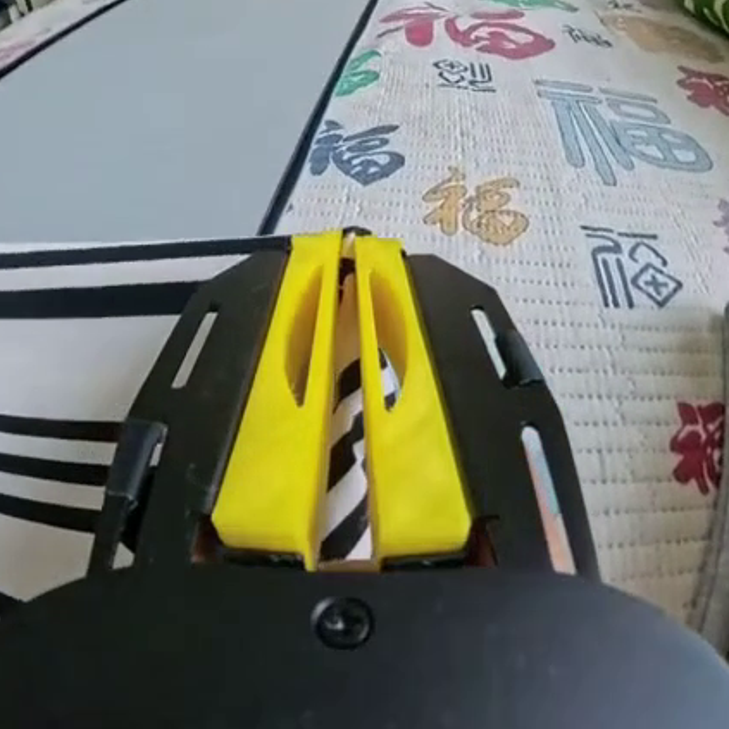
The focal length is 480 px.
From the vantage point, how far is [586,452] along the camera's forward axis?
292 mm

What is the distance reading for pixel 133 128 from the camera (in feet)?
1.60

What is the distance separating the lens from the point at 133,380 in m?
0.30

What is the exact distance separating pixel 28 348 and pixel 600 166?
555mm

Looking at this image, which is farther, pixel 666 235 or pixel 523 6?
pixel 523 6

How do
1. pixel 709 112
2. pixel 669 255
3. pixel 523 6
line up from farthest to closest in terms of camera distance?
pixel 523 6, pixel 709 112, pixel 669 255

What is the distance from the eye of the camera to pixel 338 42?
0.63m

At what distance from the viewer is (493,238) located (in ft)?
1.28

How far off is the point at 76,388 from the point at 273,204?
0.23 metres

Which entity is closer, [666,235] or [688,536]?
[688,536]

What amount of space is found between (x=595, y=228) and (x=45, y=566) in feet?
1.58

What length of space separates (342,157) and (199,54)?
38.5 cm

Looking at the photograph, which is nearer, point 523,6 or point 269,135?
point 269,135

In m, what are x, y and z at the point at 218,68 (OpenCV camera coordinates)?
(-0.211, -0.410, 0.578)

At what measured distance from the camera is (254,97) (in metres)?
0.52

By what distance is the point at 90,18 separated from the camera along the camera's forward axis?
0.81 meters

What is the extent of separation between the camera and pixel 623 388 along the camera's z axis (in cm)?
31.3

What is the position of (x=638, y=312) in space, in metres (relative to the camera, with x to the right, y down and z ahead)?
(0.215, -0.032, 0.346)

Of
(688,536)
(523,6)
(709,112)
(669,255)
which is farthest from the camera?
(523,6)

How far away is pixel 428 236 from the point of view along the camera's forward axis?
1.287ft

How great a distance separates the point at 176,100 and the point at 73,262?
30.1 centimetres

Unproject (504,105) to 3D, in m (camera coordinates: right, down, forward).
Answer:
(0.173, -0.304, 0.514)

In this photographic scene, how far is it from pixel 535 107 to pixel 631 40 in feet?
1.42
